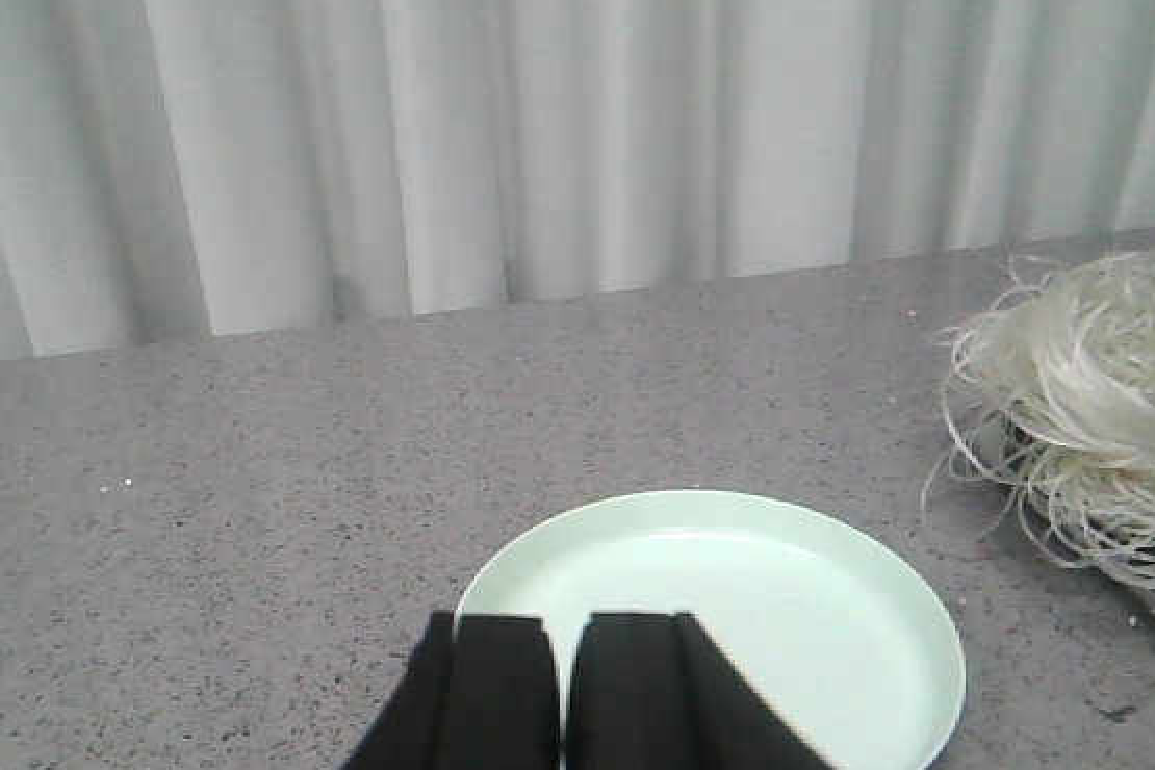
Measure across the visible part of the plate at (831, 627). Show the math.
Physical size ≈ 18.1 cm
Opposite edges: (499, 550), (961, 690)
Apparent size = sqrt((961 - 499)^2 + (690 - 550)^2) = 483 px
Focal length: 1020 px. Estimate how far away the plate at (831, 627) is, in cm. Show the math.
Distance = focal length * physical size / apparent size = 1020 * 18.1 / 483 = 38.2 cm
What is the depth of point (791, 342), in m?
0.63
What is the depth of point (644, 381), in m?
0.59
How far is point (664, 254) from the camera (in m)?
0.73
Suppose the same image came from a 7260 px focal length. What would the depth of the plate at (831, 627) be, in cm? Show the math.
Distance = focal length * physical size / apparent size = 7260 * 18.1 / 483 = 272.1 cm
